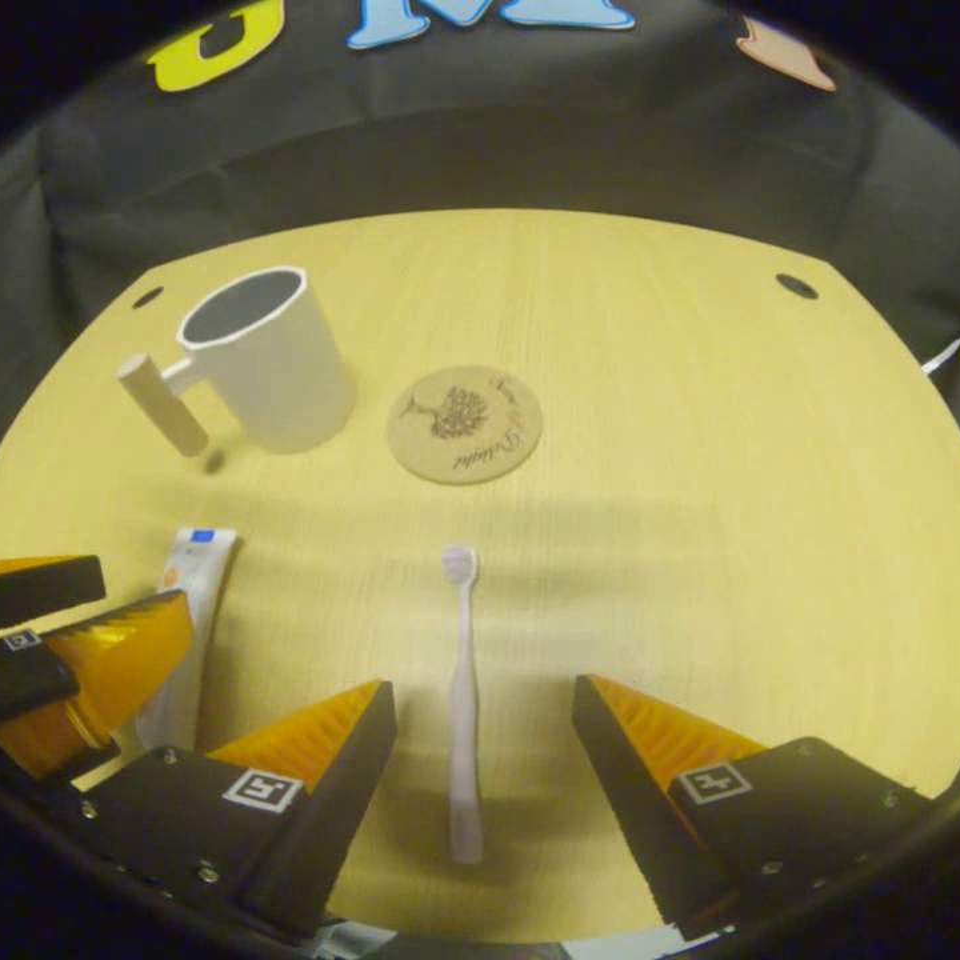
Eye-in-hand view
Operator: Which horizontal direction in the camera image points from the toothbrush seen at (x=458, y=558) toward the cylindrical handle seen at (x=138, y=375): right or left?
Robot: left
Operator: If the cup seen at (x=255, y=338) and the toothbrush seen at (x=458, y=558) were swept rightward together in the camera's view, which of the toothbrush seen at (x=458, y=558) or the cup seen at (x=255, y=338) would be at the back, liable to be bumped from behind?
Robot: the cup
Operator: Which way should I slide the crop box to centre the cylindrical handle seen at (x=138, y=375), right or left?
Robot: left
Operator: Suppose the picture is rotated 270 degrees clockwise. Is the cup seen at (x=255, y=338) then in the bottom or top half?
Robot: bottom
